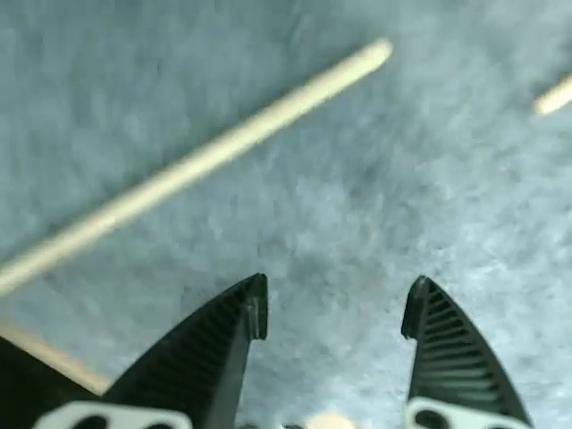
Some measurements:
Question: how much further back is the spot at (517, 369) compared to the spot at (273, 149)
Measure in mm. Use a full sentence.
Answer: The depth gap between the spot at (273, 149) and the farther spot at (517, 369) is 42 millimeters.

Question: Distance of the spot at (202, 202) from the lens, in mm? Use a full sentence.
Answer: In this image, the depth of the spot at (202, 202) is roughly 126 millimeters.

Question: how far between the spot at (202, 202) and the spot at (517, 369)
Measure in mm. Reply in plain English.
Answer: Straight-line distance, the spot at (202, 202) to the spot at (517, 369): 140 millimeters.

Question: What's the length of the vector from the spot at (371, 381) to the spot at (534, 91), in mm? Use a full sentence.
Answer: The spot at (371, 381) and the spot at (534, 91) sit about 117 millimeters from each other.

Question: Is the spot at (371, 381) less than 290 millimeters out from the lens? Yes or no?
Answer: Yes

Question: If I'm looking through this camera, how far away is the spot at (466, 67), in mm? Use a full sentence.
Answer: The picture puts the spot at (466, 67) at a depth of 114 millimeters.

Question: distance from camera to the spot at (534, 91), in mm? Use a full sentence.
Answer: The spot at (534, 91) sits 118 millimeters from the camera.

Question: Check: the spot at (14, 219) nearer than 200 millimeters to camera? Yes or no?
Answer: Yes

